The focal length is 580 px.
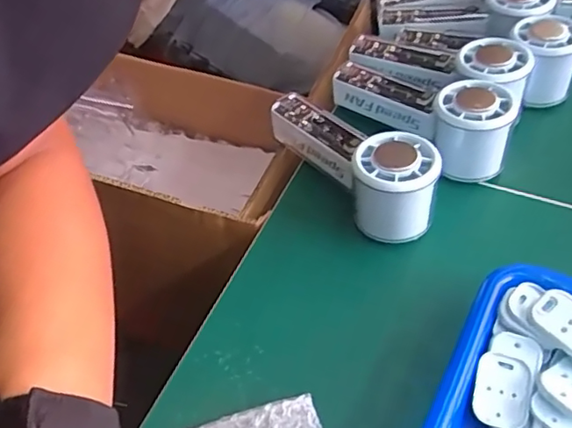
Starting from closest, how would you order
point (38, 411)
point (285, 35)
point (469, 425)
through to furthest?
point (38, 411) → point (469, 425) → point (285, 35)

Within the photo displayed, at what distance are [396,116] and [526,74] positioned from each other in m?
0.101

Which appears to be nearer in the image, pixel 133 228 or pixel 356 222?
pixel 356 222

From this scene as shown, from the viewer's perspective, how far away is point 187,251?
0.466 metres

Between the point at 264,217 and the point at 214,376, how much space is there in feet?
0.418

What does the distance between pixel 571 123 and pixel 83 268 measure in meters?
0.426

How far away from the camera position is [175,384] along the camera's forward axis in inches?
13.73

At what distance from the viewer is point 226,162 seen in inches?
35.01

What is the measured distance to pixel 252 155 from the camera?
883 mm

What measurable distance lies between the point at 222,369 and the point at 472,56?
12.01 inches

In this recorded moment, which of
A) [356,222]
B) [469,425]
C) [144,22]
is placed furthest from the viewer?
[144,22]

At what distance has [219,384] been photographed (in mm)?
348

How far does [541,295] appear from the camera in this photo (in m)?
0.344

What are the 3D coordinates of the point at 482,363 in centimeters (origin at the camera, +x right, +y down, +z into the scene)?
(11.1, 8.5, 32.7)

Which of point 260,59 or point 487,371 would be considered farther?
point 260,59

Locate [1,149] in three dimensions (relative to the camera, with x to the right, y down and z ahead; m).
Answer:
(-0.131, -0.030, 0.267)

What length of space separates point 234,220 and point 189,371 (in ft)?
0.403

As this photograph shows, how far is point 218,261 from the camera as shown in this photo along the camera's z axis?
45.9 cm

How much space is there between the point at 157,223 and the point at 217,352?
0.141 m

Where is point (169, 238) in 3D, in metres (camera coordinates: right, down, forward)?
(-0.094, 0.019, 0.465)

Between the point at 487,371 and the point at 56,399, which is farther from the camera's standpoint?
the point at 487,371

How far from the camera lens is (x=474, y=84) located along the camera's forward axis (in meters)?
0.437

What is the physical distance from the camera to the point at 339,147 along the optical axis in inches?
16.49
